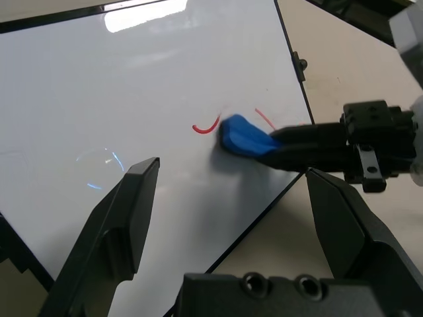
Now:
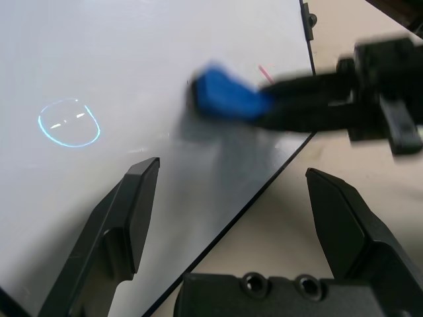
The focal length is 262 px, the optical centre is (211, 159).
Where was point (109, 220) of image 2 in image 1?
on the gripper
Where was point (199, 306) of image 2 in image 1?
on the gripper
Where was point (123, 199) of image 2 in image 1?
on the gripper
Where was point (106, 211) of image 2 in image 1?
on the gripper
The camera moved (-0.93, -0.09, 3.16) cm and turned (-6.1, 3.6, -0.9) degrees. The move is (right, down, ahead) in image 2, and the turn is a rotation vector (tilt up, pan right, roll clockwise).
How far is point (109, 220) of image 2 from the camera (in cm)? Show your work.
Same point in image 1: it moves with the camera, so can't triangulate
Estimated depth: about 7.9 cm
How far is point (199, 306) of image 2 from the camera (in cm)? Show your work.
Same point in image 1: it moves with the camera, so can't triangulate
Estimated depth: about 5.4 cm
